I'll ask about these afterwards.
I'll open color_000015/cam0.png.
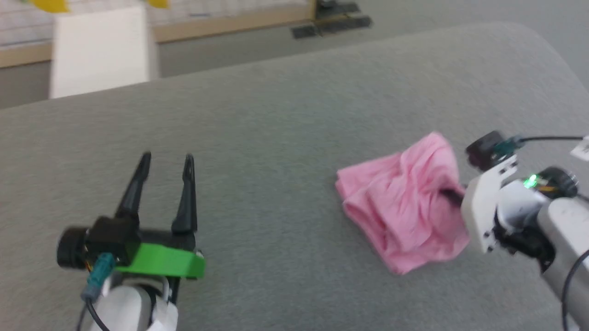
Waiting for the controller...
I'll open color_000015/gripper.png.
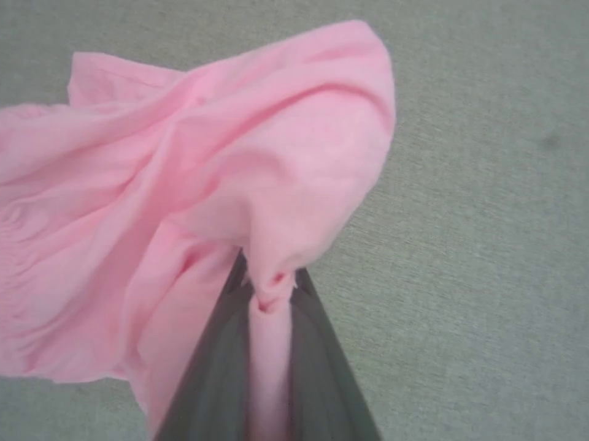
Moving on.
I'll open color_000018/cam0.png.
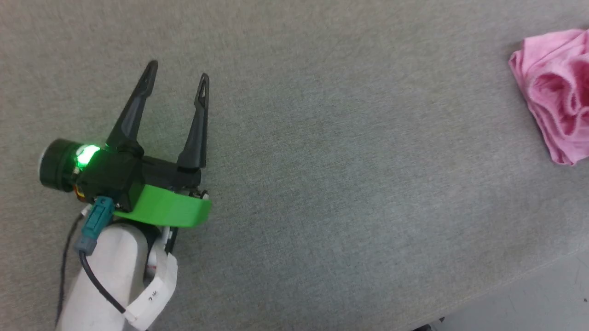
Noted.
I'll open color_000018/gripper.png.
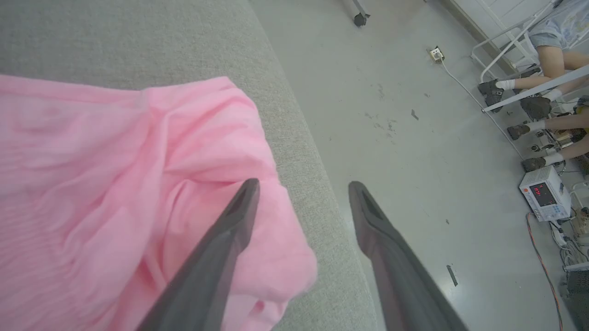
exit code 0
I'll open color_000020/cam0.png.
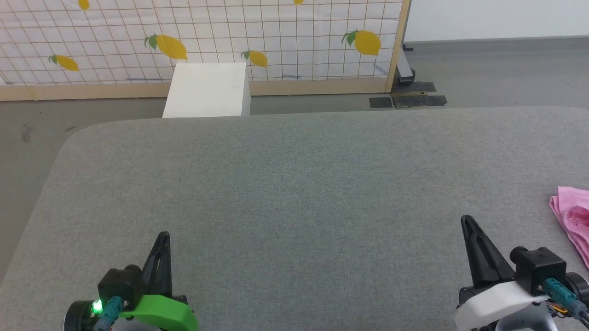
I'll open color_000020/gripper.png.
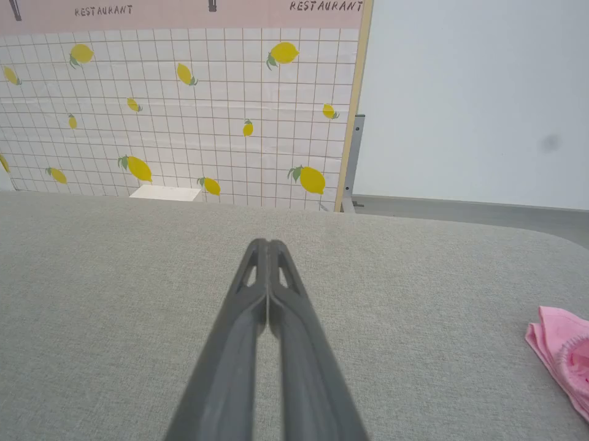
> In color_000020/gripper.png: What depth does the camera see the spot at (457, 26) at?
About 33.9 inches.
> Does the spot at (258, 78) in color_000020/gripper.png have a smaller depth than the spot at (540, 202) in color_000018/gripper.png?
Yes.
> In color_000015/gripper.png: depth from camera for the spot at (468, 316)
About 6.8 inches.
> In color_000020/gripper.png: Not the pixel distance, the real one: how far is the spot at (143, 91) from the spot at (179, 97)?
About 4.3 inches.
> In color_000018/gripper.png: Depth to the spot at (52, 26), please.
About 5.7 inches.
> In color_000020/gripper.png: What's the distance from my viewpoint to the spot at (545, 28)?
About 33.5 inches.
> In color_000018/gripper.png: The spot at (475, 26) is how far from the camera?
About 77.4 inches.
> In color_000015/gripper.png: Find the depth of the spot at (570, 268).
About 7.4 inches.
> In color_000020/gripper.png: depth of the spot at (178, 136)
About 34.3 inches.
